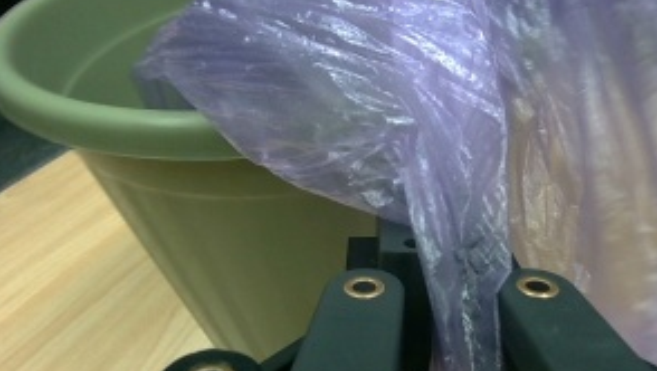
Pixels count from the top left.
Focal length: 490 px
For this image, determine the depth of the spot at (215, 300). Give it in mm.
191 mm
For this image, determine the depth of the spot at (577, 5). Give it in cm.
15.4 cm
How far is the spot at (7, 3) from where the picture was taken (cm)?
186.8 cm
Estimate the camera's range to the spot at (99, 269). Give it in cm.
37.1 cm
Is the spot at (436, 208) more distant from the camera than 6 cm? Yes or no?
yes
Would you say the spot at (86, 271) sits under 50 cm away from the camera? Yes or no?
yes
